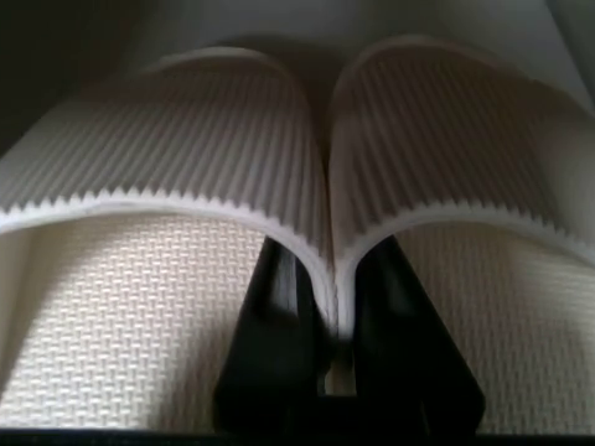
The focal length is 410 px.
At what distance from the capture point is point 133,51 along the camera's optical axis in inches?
8.68

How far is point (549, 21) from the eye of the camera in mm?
225

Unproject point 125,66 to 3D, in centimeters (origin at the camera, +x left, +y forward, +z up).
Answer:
(9.2, 21.6, 8.4)

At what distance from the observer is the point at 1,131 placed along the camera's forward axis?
0.626 ft

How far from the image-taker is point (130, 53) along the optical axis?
220mm

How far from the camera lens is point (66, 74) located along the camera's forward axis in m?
0.212

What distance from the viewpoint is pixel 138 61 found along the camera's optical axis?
0.218 m

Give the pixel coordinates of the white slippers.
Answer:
(187, 148)

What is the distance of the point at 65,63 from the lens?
0.214 m

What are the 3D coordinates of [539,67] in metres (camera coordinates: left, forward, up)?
(-0.123, 0.208, 0.080)

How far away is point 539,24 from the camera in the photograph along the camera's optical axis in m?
0.225
